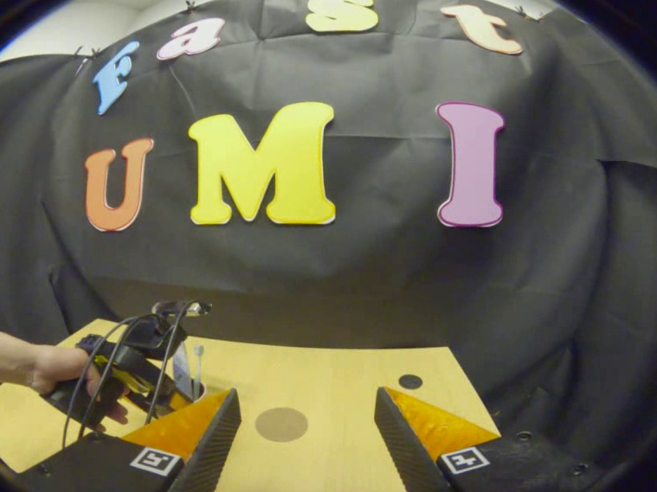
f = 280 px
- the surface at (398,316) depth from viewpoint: 0.608 m
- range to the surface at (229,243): 0.610 m
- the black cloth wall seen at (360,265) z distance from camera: 0.582 m
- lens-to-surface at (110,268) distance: 0.641 m
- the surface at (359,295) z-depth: 0.599 m
